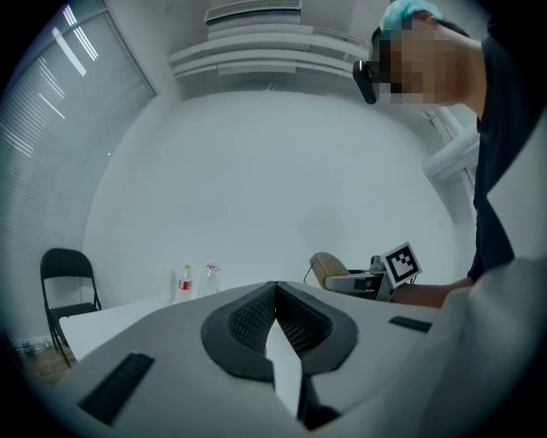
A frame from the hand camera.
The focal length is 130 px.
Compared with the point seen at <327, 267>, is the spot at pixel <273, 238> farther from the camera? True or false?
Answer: True.
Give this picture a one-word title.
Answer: Workspace
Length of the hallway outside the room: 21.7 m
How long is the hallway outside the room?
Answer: 21.7 m
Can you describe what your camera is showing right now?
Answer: A fisheye view over a gripper's dark jaws shows a white-walled room with a black folding chair, bottles on a white surface, and a person on the right beside a device with a black-and-white square marker.
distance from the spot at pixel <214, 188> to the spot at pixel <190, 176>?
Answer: About 236 millimetres.
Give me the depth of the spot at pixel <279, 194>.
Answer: About 717 millimetres.
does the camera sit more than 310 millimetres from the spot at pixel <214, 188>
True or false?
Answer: True.
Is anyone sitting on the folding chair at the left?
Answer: No, the chair is empty.
